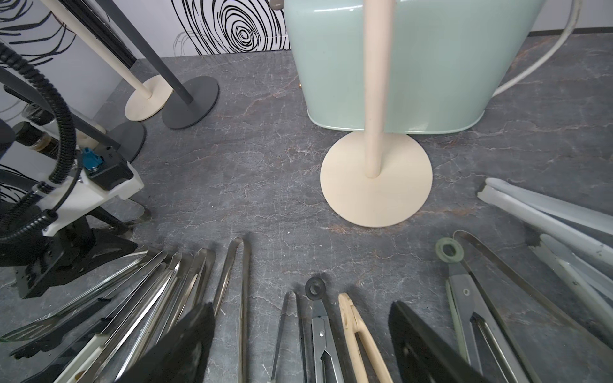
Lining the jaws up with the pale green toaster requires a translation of thirteen centimetres to the right and eleven centimetres up.
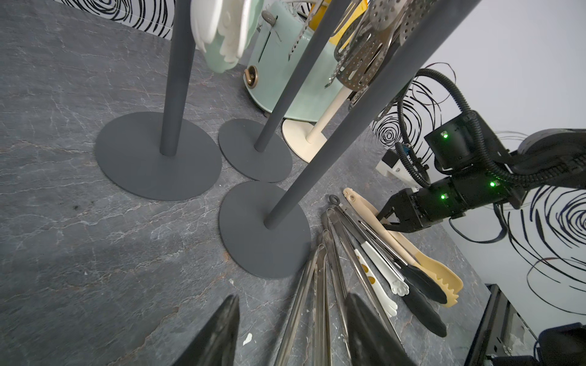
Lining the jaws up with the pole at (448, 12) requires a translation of nine centimetres to the right and twelve centimetres up.
